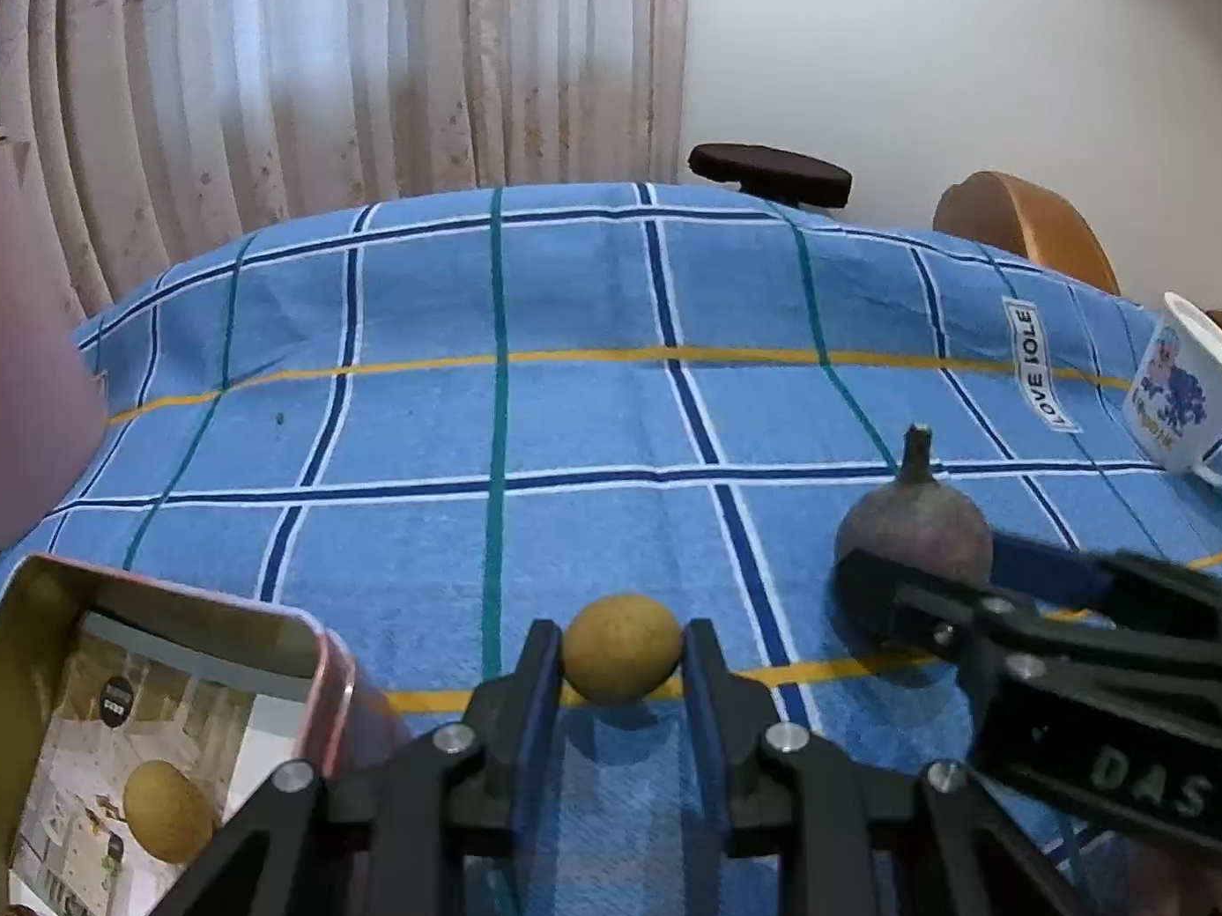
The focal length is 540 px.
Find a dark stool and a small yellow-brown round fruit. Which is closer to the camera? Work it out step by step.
Dark stool: at (769, 172), depth: about 152.8 cm
Small yellow-brown round fruit: at (621, 647), depth: about 10.6 cm
Depths: 10.6 < 152.8
Closer to the camera: small yellow-brown round fruit
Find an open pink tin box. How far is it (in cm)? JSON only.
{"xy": [320, 674], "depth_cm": 8.5}
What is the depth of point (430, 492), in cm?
18.0
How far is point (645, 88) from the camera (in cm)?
158.1
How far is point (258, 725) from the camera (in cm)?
11.5
